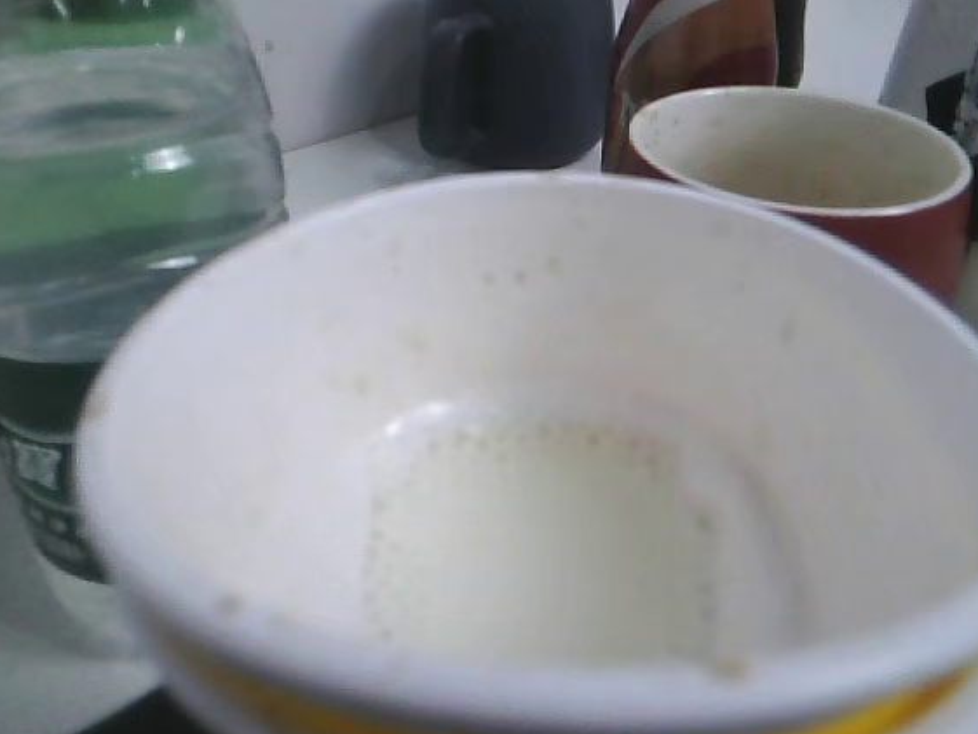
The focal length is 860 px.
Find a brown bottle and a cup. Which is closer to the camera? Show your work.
Brown bottle: at (708, 21), depth ≈ 27.1 cm
Cup: at (867, 173), depth ≈ 22.2 cm
Depths: 22.2 < 27.1
Closer to the camera: cup
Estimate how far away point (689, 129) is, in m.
0.228
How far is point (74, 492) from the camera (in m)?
0.148
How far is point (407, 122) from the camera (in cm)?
44.4
